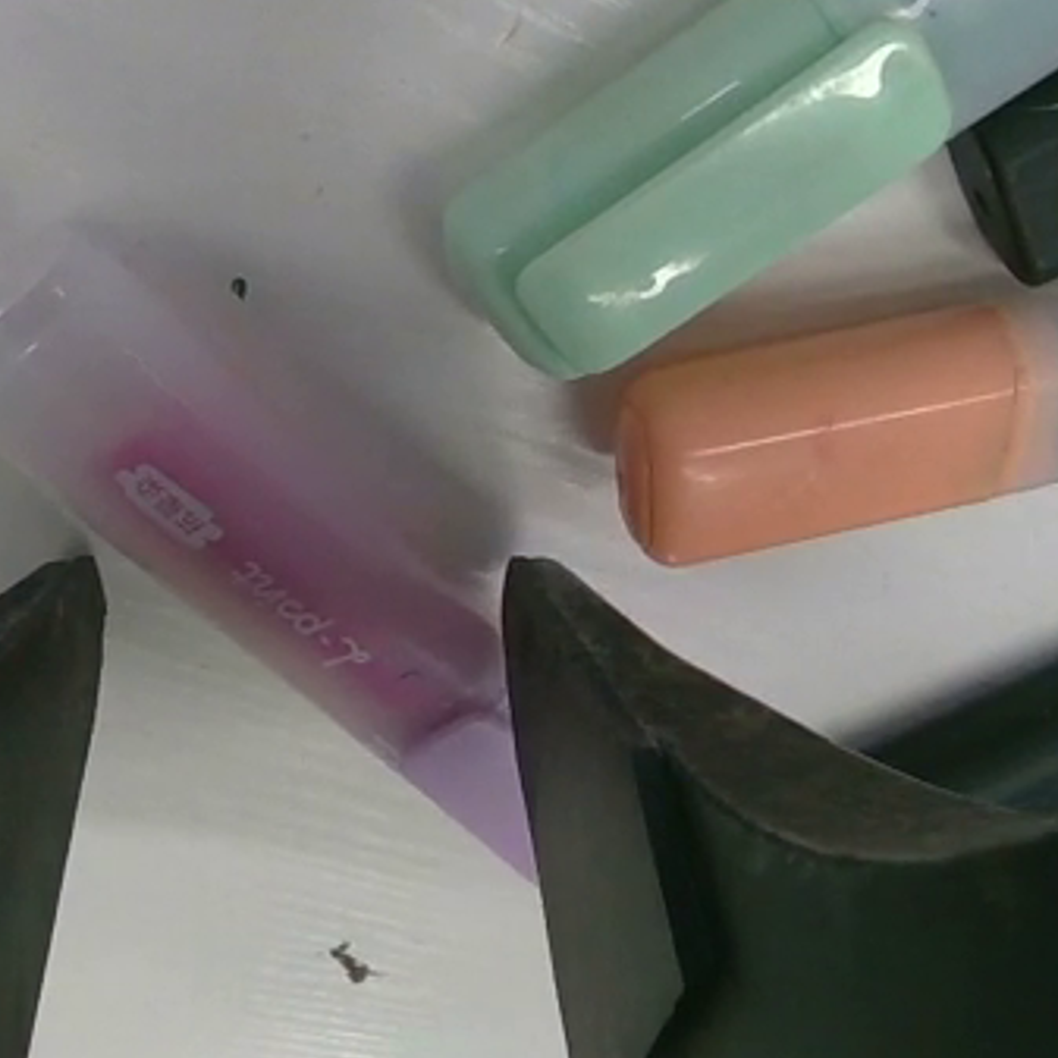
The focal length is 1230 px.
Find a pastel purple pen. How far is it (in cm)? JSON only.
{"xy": [92, 375], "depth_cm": 11.8}
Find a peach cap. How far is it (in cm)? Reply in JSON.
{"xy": [830, 431], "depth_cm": 12.6}
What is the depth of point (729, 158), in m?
0.108
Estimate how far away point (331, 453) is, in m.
0.140
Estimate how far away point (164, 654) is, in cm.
15.6
